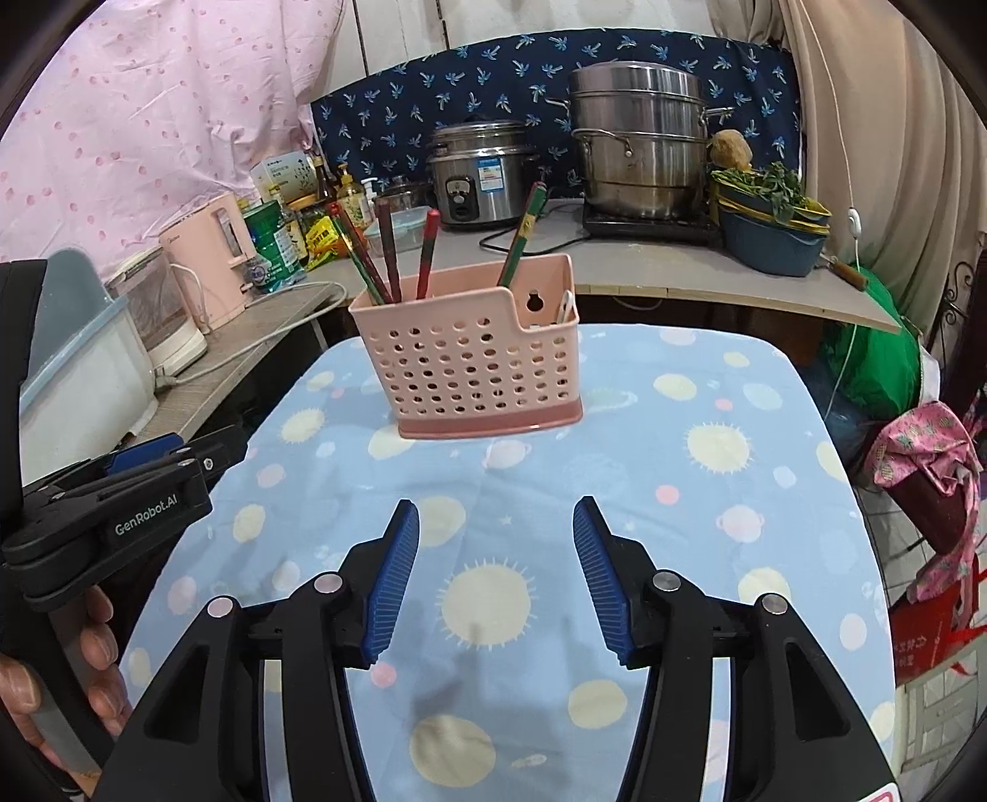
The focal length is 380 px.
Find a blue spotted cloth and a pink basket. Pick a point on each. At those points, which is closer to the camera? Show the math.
Blue spotted cloth: at (498, 694), depth ≈ 18.9 cm
Pink basket: at (461, 360), depth ≈ 31.1 cm
Depths: 18.9 < 31.1
Closer: blue spotted cloth
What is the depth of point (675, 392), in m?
0.37
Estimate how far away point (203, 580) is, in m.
0.27
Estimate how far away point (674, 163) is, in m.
0.52
